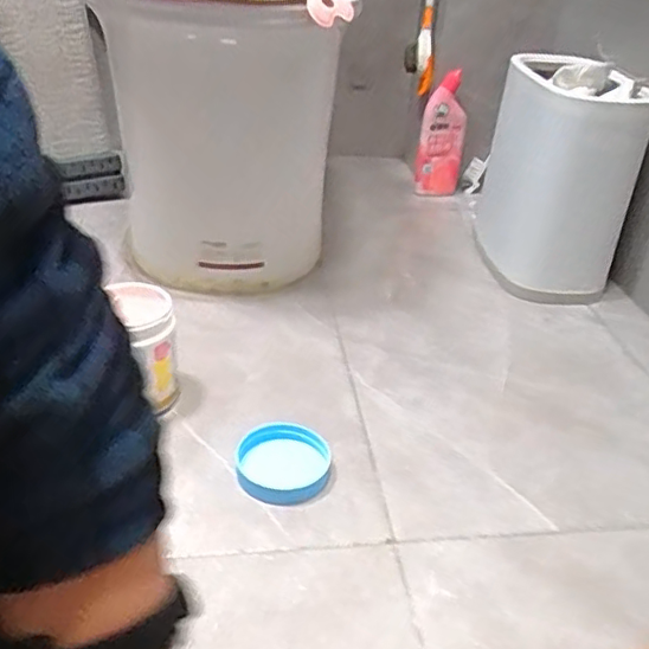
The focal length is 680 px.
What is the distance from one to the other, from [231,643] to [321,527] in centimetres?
13.8

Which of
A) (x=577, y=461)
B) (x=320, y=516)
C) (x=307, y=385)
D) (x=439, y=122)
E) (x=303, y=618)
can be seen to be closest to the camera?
(x=303, y=618)

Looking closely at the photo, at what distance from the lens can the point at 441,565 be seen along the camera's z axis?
61.1cm

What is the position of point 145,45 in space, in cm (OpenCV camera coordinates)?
(-20.2, -31.5, 76.7)

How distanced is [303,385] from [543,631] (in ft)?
1.188

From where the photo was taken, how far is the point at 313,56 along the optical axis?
759mm

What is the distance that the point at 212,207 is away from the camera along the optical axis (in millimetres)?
904

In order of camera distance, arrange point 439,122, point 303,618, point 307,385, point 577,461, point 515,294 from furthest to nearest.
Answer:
point 439,122 > point 515,294 > point 307,385 > point 577,461 > point 303,618

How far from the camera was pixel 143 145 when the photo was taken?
0.846 meters

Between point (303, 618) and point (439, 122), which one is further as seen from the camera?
point (439, 122)

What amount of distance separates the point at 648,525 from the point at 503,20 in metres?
0.660

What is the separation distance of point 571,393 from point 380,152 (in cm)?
64.8

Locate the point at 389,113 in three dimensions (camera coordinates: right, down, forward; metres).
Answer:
(0.116, -0.379, 1.220)

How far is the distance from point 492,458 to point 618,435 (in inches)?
6.03

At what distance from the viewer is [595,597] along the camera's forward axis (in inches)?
23.21

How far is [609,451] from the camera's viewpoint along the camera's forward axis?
29.15 inches

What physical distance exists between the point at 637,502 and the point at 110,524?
1.910ft

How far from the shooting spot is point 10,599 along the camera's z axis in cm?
26.2

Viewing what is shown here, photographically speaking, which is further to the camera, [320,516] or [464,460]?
[464,460]

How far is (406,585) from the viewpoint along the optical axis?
1.955ft

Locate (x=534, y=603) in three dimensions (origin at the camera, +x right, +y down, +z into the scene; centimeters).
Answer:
(18.1, 24.0, 58.5)

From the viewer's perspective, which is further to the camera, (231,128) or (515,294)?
(515,294)

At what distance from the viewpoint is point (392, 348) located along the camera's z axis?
2.926 feet
